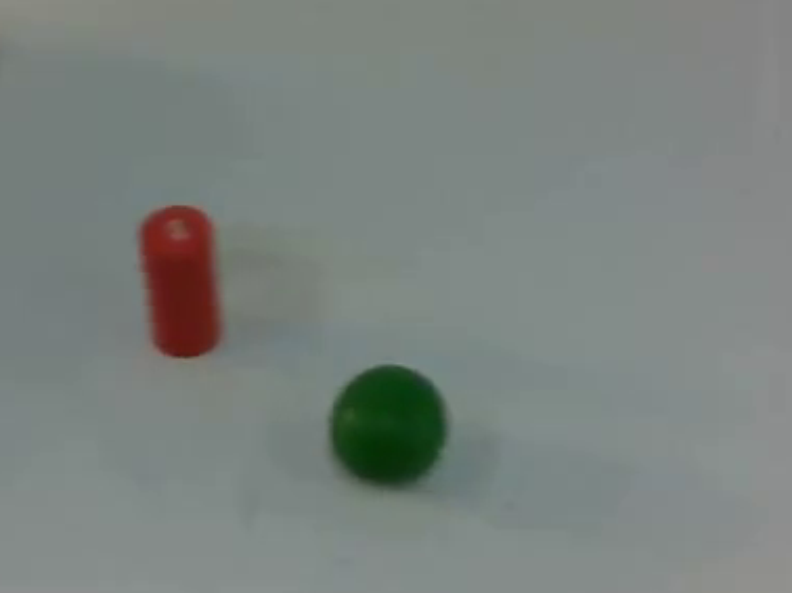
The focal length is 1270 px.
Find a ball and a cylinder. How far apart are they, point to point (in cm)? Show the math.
Ball: pixel (390, 422), depth ≈ 45.7 cm
Cylinder: pixel (181, 281), depth ≈ 49.0 cm
Difference in the image plane ≈ 9.4 cm
Depth difference = 49.0 - 45.7 = 3.3 cm
Straight-line distance = √(difference in the image plane² + depth difference²) = √(9.4² + 3.3²) = 10.0 cm
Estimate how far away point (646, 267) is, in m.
0.55
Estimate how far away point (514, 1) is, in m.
0.68
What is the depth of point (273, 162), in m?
0.60
